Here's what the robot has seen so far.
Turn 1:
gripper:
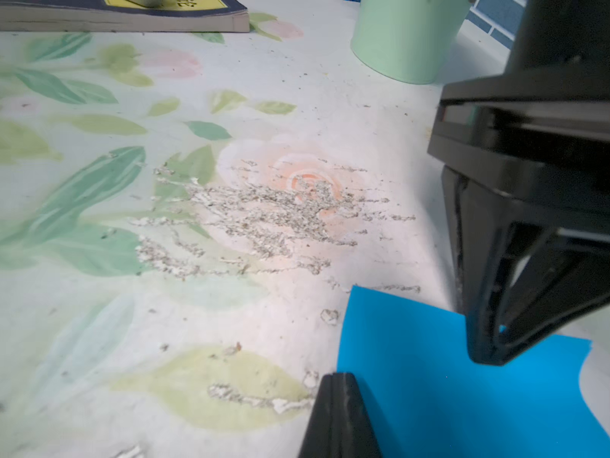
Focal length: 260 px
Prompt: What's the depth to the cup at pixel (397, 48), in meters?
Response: 0.246 m

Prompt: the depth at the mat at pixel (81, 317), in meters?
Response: 0.102 m

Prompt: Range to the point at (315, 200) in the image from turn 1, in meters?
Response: 0.150 m

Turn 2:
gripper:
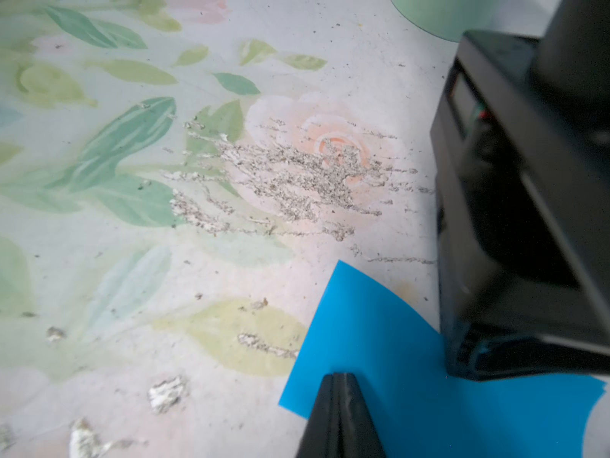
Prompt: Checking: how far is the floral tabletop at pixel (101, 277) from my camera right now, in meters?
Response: 0.106 m

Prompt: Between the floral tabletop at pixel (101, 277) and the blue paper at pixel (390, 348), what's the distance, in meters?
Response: 0.118 m

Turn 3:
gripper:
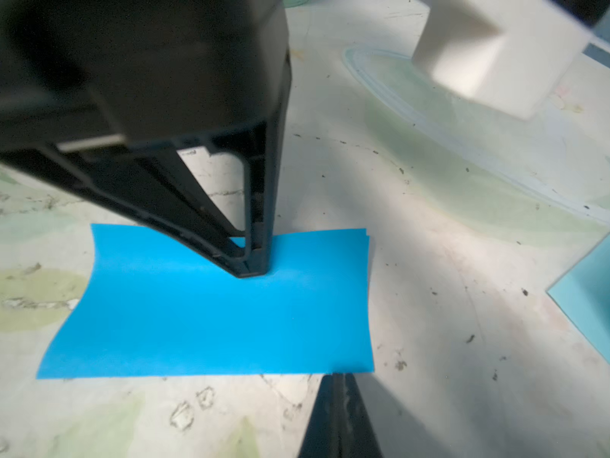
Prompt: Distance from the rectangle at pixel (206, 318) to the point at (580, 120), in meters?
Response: 0.330 m

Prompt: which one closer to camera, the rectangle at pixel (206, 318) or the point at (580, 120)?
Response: The rectangle at pixel (206, 318)

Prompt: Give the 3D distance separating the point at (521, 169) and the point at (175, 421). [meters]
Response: 0.240 m

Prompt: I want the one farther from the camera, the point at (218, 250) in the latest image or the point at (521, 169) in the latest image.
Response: The point at (521, 169) in the latest image

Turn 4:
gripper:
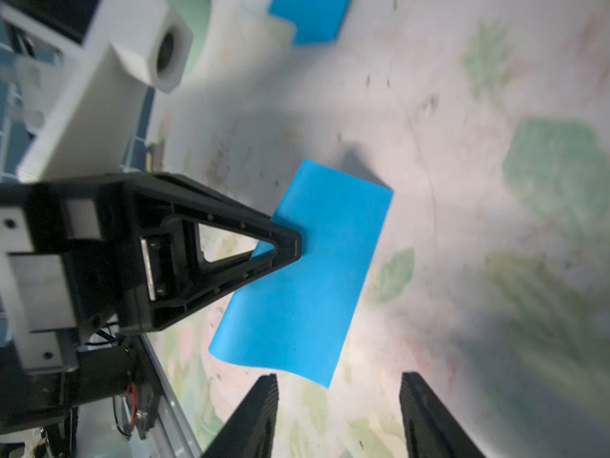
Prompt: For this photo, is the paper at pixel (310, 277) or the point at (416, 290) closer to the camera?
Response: The point at (416, 290)

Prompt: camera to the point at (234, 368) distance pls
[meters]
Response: 0.227 m

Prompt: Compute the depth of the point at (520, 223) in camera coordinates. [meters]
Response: 0.096 m

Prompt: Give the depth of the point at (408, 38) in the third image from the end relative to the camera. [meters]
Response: 0.224 m

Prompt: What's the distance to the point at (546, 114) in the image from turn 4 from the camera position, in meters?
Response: 0.094 m

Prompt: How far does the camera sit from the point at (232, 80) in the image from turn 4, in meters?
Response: 0.296 m

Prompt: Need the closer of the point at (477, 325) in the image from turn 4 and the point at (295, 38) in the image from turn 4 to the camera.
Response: The point at (477, 325) in the image from turn 4

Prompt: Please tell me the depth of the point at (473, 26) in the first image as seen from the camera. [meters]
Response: 0.432 m

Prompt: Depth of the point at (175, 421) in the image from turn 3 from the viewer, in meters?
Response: 0.093 m

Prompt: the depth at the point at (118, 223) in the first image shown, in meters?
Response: 0.125 m

